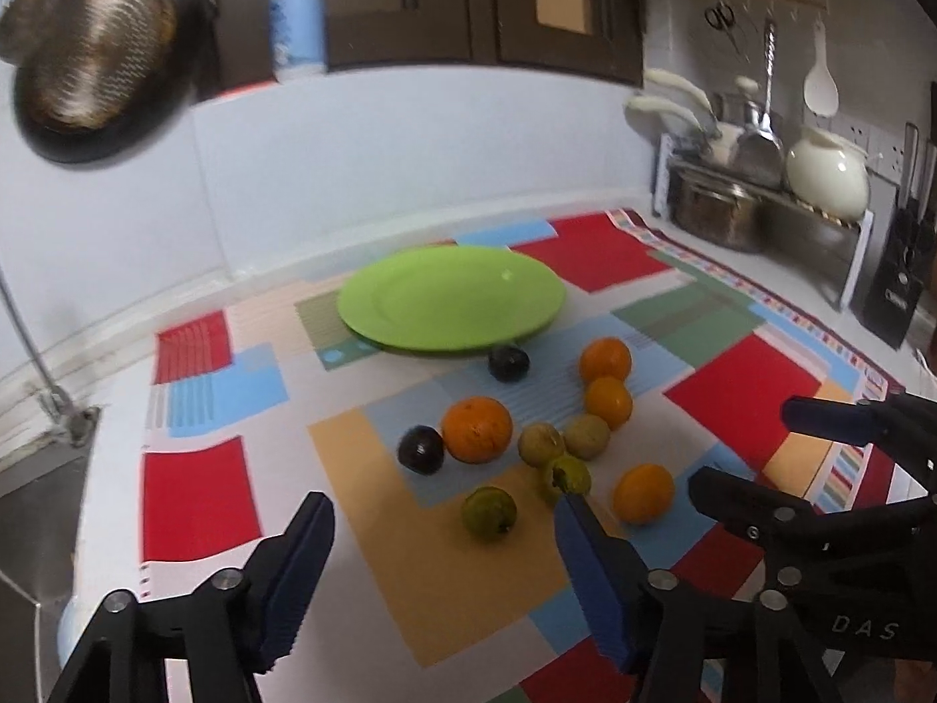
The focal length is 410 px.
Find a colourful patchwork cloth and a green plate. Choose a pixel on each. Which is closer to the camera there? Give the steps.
Colourful patchwork cloth: at (447, 674), depth ≈ 15.2 cm
Green plate: at (435, 297), depth ≈ 40.5 cm
Comparison: 15.2 < 40.5
Closer to the camera: colourful patchwork cloth
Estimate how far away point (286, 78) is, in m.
0.320
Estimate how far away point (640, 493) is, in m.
0.191
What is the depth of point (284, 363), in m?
0.342
